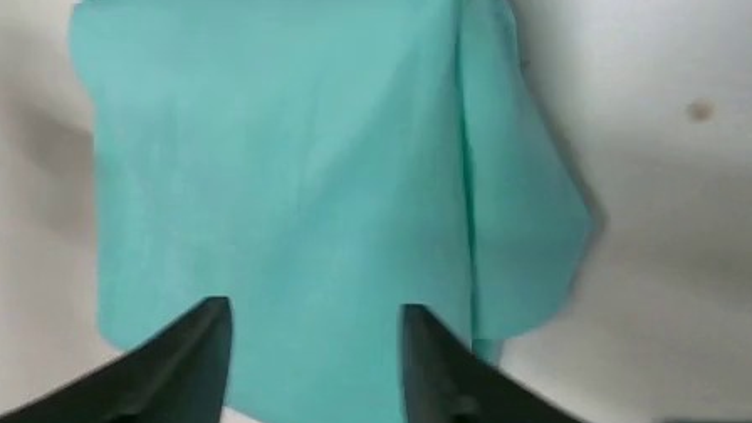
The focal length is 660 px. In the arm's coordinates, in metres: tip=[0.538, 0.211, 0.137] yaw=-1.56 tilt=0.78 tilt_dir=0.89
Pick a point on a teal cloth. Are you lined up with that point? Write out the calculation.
Teal cloth: at (326, 151)
Where the gripper would land if lowered vertically: (499, 200)
Offset right in the image ≈ -0.064 m
Offset up in the image ≈ 0.007 m
Image right, in the arm's axes = (cos(yaw), sin(yaw)) = (cos(-1.56), sin(-1.56)) = (0.011, -1.000)
Image up, in the arm's axes = (-sin(yaw), cos(yaw)) = (1.000, 0.011)
Move = offset right · image right + offset up · image up = -0.064 · (0.011, -1.000) + 0.007 · (1.000, 0.011) = (0.006, 0.064) m
Target = tip + move = (0.538, 0.211) + (0.006, 0.064) = (0.544, 0.275) m
Distance to move = √(0.006² + 0.064²) = 0.064 m
Lined up (within 0.02 m)? 0.064 ≥ 0.02, so no
